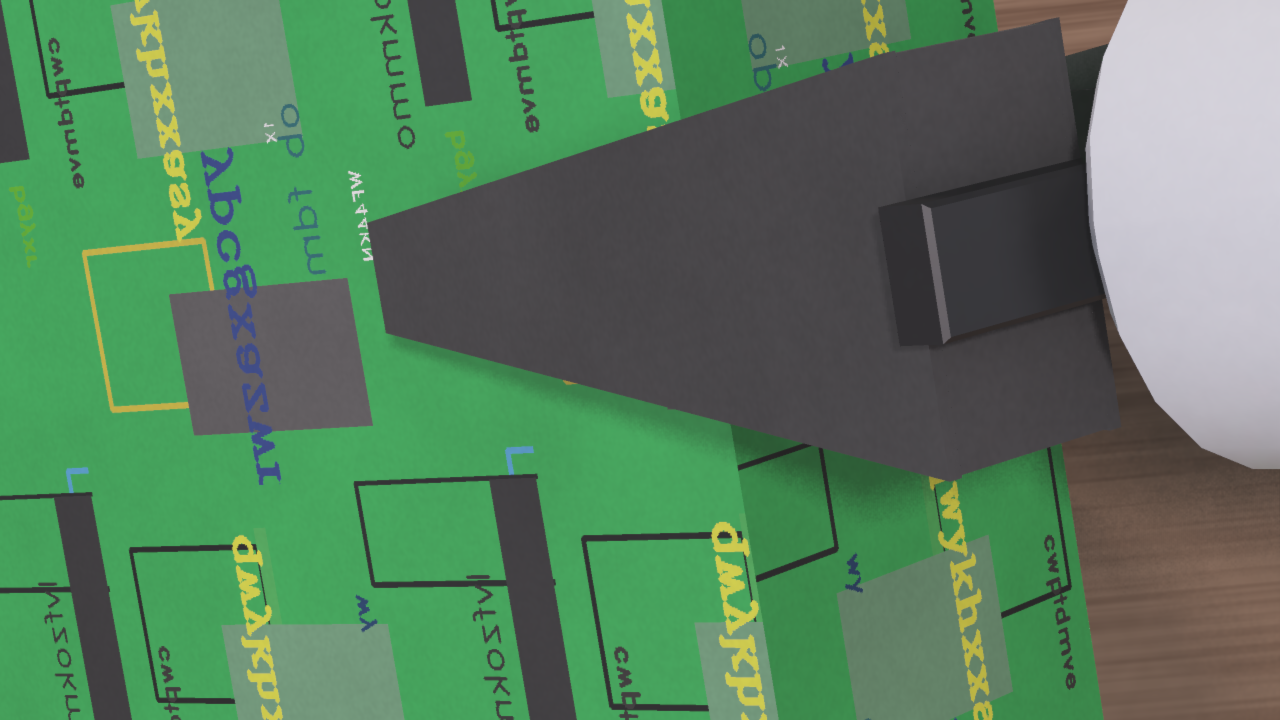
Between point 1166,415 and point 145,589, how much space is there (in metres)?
0.28

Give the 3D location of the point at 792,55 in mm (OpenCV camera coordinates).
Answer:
(17, -33, 410)

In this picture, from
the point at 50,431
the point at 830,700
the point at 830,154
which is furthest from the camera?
the point at 50,431

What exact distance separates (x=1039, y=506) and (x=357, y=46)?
0.314 feet

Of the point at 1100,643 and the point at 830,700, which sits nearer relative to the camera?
the point at 830,700

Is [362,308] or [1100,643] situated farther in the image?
[1100,643]

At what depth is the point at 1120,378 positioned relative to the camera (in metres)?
0.70

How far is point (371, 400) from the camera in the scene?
434 millimetres

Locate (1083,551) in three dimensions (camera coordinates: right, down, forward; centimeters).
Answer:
(7.8, 3.4, 66.0)

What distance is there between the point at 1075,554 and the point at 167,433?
111 mm

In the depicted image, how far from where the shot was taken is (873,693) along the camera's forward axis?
1.363ft

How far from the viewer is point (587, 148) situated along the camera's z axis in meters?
0.41

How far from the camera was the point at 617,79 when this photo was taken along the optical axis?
0.40 meters

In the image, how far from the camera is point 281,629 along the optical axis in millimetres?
452

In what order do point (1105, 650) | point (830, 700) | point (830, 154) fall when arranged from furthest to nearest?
point (1105, 650) > point (830, 700) > point (830, 154)

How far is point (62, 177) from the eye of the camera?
462 mm

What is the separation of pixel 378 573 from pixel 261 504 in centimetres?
2.0

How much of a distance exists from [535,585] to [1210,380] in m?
0.12

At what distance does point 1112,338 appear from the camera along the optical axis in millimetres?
715

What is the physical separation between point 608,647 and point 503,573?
1.7 cm

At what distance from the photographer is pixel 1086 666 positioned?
0.45 metres

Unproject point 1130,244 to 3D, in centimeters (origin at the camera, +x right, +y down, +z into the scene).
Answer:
(4.1, -1.0, 31.7)
